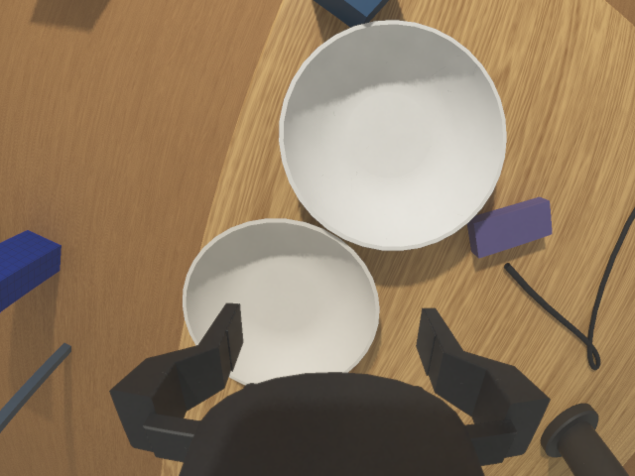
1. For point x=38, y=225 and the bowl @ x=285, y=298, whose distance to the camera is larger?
point x=38, y=225
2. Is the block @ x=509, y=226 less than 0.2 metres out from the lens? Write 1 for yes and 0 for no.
0
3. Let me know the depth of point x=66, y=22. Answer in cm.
96.2 centimetres
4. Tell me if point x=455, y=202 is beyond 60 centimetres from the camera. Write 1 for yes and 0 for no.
0
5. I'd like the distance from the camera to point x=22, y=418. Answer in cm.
153.0 centimetres
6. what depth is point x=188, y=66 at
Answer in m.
1.036 metres
